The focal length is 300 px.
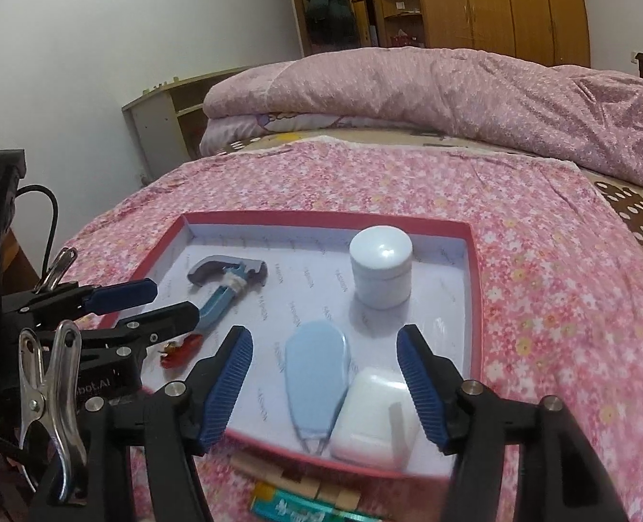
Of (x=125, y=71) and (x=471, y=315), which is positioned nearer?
(x=471, y=315)

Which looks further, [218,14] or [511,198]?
[218,14]

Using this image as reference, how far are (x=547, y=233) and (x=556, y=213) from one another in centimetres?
7.7

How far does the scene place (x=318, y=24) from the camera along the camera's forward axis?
2.320 meters

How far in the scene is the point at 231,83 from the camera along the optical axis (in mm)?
771

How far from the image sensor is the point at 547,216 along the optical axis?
26.0 cm

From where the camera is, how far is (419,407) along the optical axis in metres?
0.086

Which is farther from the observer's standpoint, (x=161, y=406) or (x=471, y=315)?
(x=471, y=315)

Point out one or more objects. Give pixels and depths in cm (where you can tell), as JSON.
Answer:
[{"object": "white jar", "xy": [382, 266], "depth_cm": 17.2}, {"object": "red ornament", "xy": [180, 350], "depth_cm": 19.6}, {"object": "light blue oval case", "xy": [319, 369], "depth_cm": 16.7}, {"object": "red-rimmed box", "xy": [476, 297], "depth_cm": 16.3}, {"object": "white case", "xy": [374, 417], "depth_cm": 13.5}, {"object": "green packet", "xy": [321, 517]}]

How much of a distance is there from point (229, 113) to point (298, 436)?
88.6cm

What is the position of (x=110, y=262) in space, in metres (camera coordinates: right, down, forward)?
(-0.275, 0.004, 0.313)

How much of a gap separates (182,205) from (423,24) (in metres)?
2.878

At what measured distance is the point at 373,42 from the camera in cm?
244.9

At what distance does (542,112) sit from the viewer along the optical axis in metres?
0.415

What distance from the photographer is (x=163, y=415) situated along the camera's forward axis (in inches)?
2.50

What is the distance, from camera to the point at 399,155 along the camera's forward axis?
428 millimetres

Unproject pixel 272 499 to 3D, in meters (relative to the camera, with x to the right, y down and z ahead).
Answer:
(-0.027, 0.130, 0.119)

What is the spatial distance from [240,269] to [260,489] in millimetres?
162
